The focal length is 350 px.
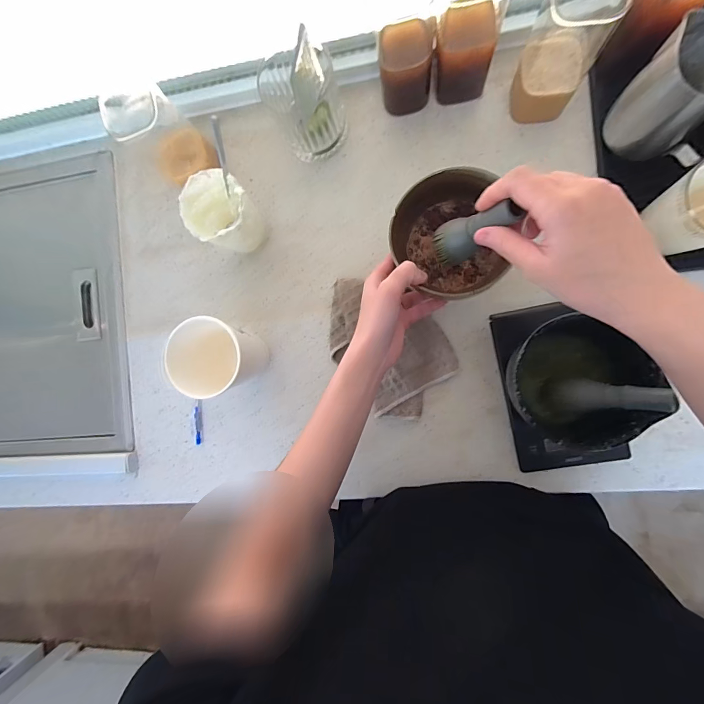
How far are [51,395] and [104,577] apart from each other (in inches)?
40.93

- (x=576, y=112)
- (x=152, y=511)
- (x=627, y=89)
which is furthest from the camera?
(x=152, y=511)

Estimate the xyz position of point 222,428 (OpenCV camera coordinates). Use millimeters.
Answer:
(-182, 108, 493)

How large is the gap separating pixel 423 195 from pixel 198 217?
10.21 inches

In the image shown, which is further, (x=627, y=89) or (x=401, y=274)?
(x=627, y=89)

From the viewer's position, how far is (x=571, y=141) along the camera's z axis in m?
0.42

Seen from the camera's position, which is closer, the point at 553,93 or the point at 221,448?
the point at 553,93

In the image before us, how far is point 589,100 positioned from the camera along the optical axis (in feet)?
1.36

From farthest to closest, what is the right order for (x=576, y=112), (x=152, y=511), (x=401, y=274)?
(x=152, y=511)
(x=576, y=112)
(x=401, y=274)

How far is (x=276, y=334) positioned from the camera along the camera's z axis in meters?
0.48

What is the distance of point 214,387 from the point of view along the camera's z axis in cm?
40.5

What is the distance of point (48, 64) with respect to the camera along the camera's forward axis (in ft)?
3.31

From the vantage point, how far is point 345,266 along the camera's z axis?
46.4 cm

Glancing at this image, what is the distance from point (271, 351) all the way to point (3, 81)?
1.18 meters

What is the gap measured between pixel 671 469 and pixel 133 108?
740 mm

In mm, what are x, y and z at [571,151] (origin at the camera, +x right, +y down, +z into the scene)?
(260, -238, 417)

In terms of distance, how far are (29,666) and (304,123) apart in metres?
2.04

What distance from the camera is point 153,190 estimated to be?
0.51m

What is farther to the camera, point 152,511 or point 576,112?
point 152,511

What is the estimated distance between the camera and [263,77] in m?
0.39

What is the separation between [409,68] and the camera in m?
0.39

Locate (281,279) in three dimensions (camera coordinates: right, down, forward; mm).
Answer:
(-96, -98, 477)

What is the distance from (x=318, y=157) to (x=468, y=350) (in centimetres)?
31.7
